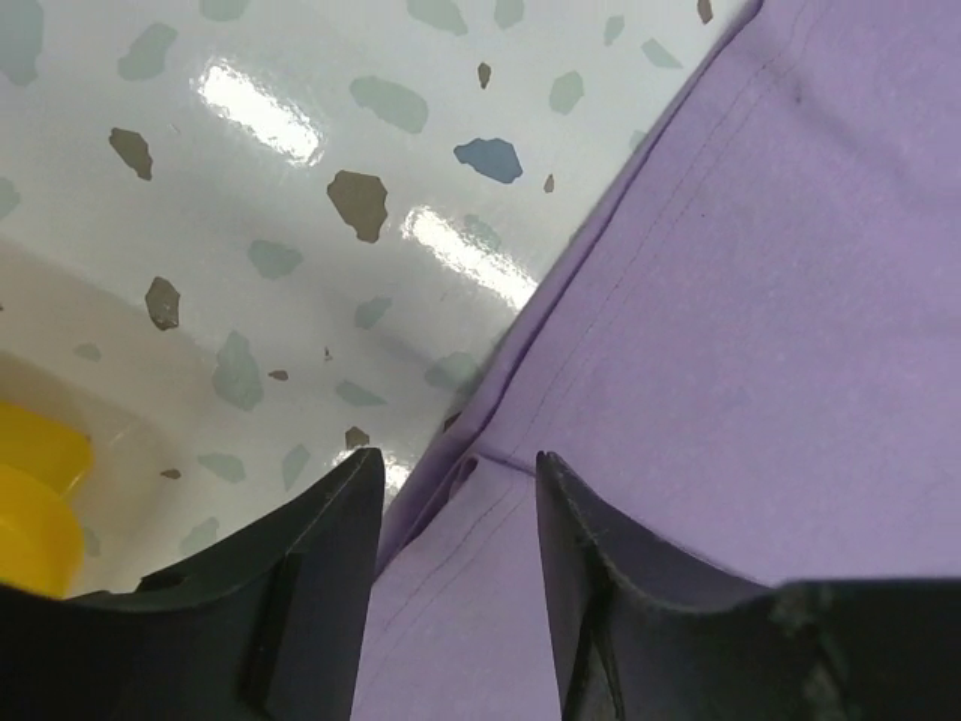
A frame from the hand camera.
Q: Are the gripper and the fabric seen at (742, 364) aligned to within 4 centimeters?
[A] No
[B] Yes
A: A
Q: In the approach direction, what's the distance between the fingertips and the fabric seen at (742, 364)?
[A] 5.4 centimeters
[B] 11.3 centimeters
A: A
